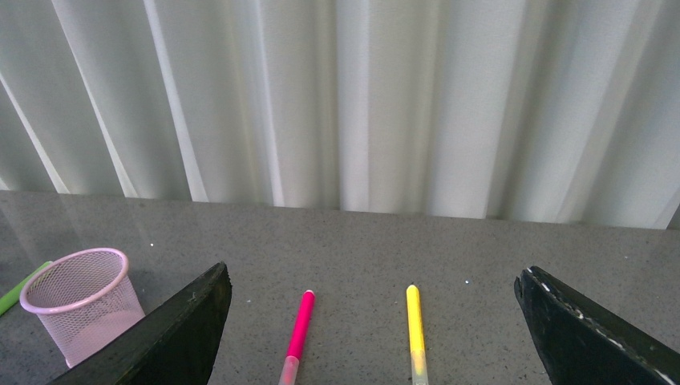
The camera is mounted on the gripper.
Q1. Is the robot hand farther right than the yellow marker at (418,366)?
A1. No

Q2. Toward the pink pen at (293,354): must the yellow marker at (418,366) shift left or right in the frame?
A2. left

